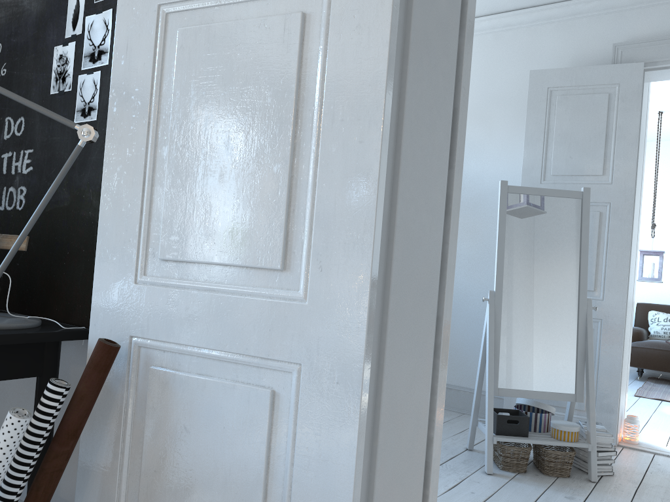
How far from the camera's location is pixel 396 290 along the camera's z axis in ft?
3.60

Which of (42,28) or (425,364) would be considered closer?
(425,364)

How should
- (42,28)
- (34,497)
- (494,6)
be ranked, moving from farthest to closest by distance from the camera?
(494,6) > (42,28) > (34,497)

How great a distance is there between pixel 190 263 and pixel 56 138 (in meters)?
0.75

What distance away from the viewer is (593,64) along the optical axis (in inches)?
148

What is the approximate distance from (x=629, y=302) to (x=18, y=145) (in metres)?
3.41

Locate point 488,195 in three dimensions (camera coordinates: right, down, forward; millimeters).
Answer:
(1088, -472, 4113)

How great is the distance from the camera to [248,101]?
44.9 inches

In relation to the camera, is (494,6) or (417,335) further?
(494,6)

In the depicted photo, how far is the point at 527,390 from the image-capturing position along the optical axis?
3.00 metres

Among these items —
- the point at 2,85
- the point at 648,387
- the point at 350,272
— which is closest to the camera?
the point at 350,272

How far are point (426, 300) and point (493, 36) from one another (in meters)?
3.53

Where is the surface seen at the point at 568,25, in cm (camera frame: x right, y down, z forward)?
(155, -158, 387)

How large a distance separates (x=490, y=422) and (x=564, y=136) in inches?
75.3

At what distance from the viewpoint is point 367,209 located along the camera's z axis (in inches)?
40.2

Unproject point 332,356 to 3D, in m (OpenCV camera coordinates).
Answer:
(-0.01, 0.17, 1.04)

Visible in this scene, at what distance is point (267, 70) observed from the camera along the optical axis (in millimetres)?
1124

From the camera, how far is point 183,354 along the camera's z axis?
3.91 ft

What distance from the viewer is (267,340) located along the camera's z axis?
43.2 inches

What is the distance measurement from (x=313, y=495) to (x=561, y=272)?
2.41m

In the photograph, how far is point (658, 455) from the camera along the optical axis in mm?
3421

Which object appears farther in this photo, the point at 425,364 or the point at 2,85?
the point at 2,85

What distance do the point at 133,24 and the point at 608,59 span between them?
3.37 metres
